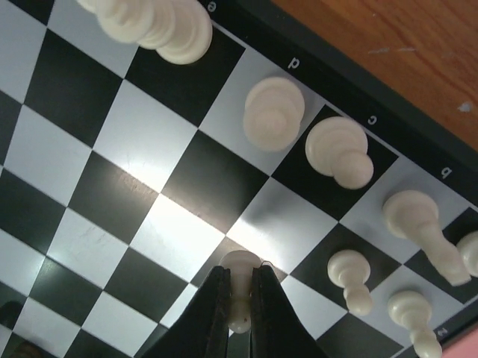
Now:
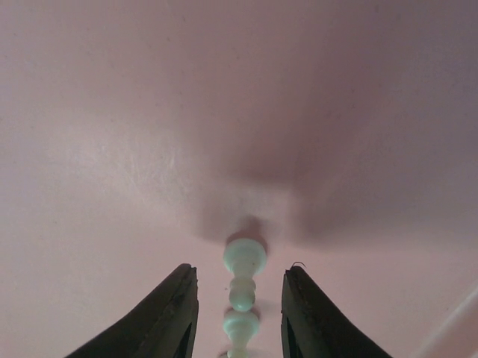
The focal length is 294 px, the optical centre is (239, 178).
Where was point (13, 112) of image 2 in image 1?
out of view
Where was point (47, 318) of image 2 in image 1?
out of view
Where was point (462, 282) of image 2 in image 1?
out of view
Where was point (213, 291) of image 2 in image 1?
out of view
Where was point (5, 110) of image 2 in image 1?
out of view
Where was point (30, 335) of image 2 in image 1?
out of view
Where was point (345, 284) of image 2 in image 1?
out of view
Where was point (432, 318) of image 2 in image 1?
out of view
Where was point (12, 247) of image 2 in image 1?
out of view
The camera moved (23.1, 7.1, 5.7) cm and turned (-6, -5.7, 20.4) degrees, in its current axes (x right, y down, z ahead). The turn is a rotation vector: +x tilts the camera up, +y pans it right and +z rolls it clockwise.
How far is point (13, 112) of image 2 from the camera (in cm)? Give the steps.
Match in image 1: out of view, so can't triangulate
Depth by eye ≈ 8.9 cm
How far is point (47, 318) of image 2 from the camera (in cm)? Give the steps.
Match in image 1: out of view, so can't triangulate
Depth by eye ≈ 14.0 cm
